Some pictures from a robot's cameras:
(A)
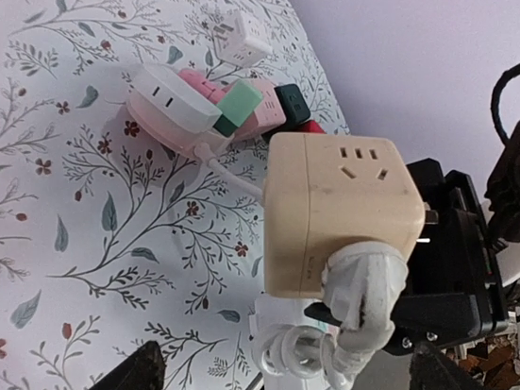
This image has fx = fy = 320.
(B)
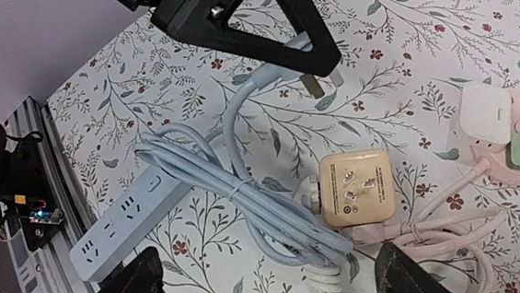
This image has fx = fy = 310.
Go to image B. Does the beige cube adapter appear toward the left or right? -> Right
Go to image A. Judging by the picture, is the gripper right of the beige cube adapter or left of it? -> Left
